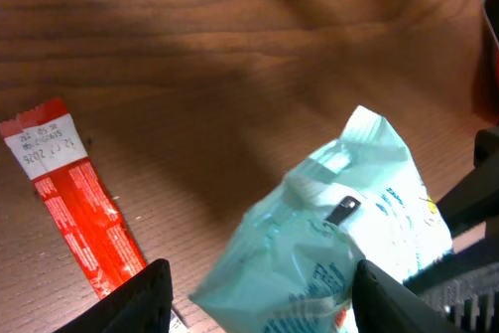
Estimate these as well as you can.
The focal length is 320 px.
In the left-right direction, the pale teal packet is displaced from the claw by 0.5 cm right.
